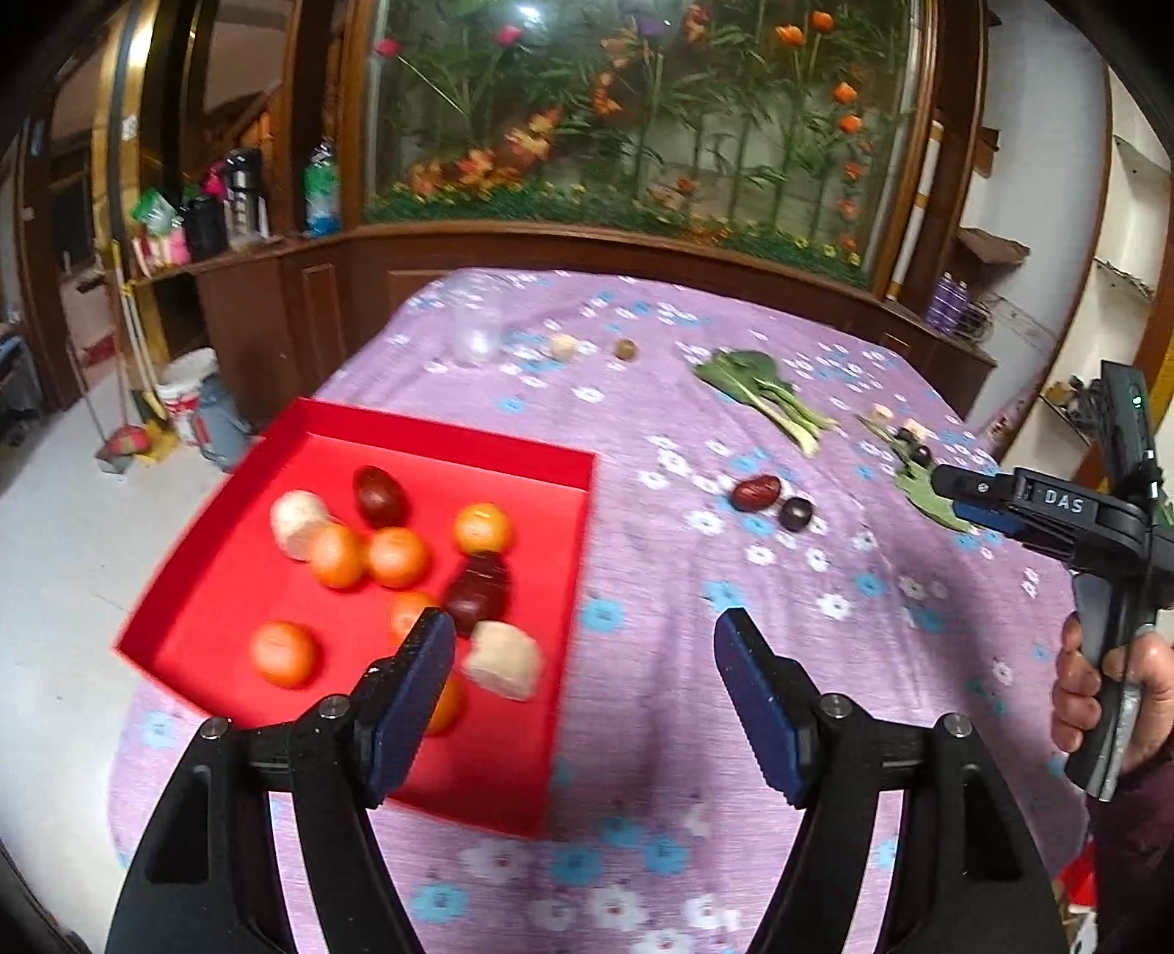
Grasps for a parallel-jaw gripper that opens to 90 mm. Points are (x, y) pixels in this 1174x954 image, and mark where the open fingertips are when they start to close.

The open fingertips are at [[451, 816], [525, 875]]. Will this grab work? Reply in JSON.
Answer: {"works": false, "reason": "finger_hits_object"}

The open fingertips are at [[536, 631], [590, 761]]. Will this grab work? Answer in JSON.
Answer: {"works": false, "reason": "blocked"}

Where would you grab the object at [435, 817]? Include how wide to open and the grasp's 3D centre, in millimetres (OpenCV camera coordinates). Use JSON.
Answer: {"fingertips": [[513, 732], [590, 776]], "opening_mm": 41, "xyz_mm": [-16, 117, 179]}

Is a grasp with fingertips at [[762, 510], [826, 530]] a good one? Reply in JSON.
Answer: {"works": false, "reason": "blocked"}

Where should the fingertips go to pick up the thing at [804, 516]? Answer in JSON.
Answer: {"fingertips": [[770, 530], [816, 510]]}

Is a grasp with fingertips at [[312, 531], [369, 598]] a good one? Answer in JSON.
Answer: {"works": false, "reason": "finger_hits_object"}

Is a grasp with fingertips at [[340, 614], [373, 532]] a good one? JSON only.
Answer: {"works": true}

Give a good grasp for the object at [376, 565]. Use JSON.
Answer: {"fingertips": [[318, 609], [357, 522]]}

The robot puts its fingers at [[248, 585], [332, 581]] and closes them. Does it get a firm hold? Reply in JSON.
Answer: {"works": false, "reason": "misses"}

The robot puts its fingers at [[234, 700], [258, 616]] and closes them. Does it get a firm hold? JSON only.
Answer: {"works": false, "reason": "slips"}

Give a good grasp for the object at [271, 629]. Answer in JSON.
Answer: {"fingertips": [[252, 694], [328, 628]]}

